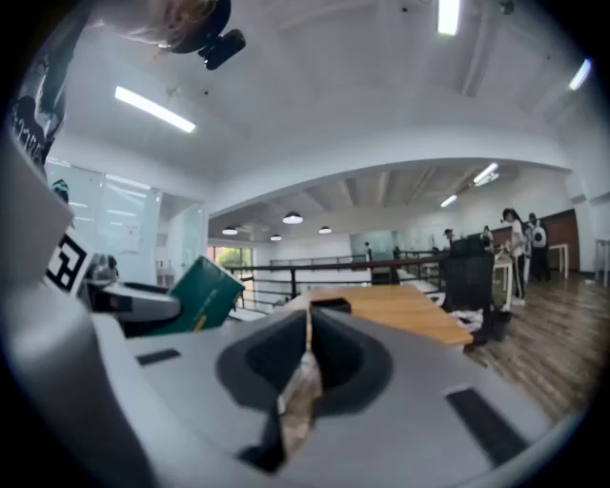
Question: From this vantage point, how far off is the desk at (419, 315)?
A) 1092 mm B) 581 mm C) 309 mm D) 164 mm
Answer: B

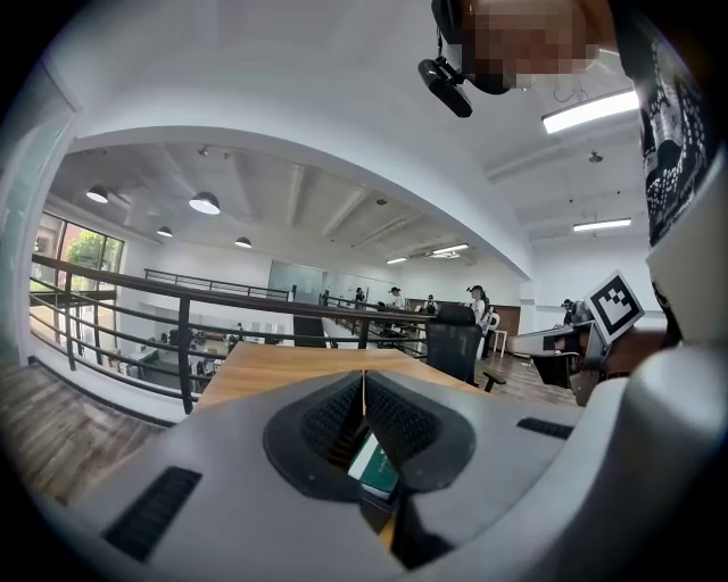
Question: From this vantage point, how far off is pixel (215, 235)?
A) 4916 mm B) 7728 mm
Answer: A

